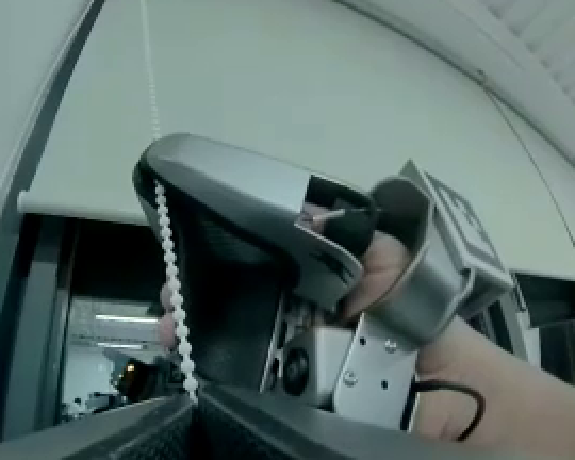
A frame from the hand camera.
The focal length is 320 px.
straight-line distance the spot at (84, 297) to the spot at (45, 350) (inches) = 2.7
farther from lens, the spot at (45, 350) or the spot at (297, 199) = spot at (45, 350)
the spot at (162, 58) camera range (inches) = 17.3
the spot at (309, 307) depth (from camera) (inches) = 6.3
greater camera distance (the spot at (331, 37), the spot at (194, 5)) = spot at (331, 37)
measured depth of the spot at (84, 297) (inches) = 11.1
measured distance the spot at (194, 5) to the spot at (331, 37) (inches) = 15.2
